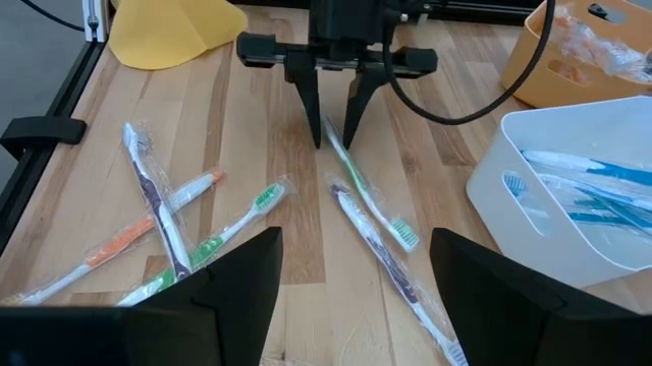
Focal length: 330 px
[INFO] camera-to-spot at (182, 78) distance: 363 mm.
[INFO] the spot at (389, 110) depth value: 377 mm.
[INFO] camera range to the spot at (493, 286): 73 mm.
